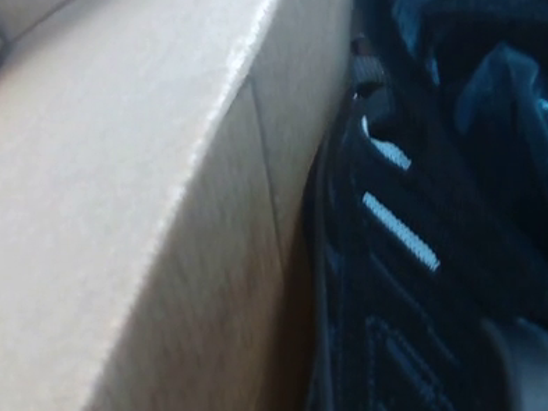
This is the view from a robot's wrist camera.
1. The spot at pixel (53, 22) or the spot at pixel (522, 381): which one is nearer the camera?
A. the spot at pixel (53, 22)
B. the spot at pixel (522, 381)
B
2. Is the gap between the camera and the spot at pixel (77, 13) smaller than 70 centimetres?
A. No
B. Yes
B
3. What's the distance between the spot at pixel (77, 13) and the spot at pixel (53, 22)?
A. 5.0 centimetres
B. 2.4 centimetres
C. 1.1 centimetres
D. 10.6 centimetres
B
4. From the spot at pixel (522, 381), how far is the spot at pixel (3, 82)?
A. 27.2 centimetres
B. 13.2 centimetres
A
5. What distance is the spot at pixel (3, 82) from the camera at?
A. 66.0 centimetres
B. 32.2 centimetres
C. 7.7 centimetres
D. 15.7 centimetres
B
